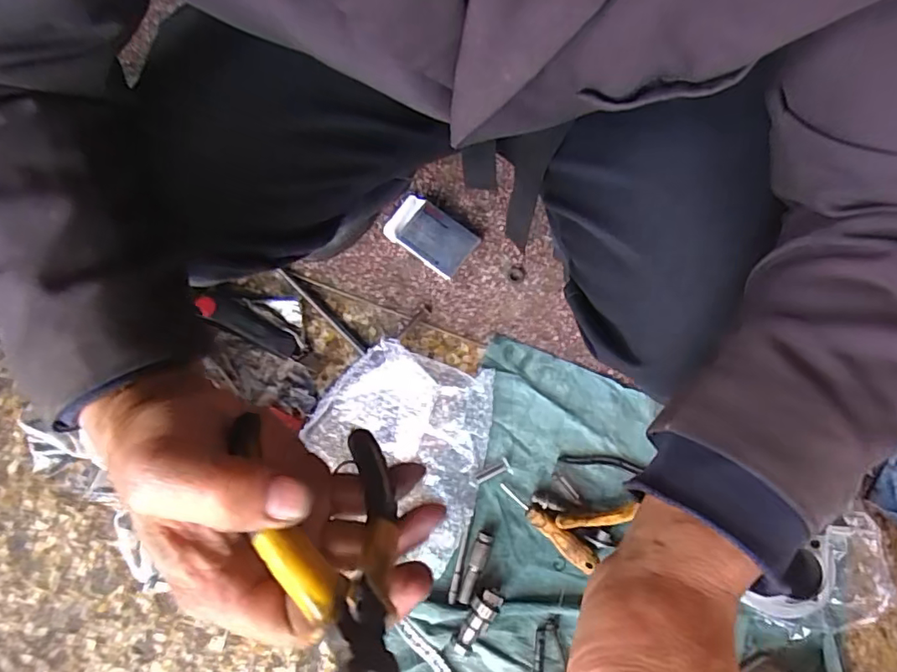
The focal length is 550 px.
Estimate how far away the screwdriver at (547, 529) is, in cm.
63.6
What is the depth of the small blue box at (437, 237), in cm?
70.5
